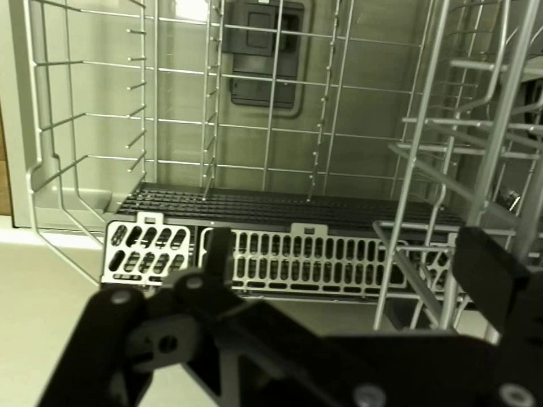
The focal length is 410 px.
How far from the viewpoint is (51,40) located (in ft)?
1.857

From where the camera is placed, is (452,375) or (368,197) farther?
(368,197)

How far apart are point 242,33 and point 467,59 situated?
32.4cm

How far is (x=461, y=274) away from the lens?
158 millimetres

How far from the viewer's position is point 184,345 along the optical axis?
0.377 ft

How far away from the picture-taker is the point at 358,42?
58.8 cm

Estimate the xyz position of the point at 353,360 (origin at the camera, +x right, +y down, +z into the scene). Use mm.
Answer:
(15, 29, 77)

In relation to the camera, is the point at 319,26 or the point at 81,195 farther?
the point at 81,195

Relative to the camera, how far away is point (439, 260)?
1.592 ft

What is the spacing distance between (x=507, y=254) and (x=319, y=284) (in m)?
0.342

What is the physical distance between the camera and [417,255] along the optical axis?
1.576 ft

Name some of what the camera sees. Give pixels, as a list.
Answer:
- rack [505, 113]

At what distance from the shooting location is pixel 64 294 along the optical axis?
65.5 cm

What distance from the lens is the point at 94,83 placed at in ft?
1.928

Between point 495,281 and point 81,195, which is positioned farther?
point 81,195

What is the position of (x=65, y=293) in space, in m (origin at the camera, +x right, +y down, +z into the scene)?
(-0.326, 0.143, 0.658)

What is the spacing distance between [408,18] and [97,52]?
43.5cm

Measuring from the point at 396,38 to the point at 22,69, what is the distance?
0.520 m
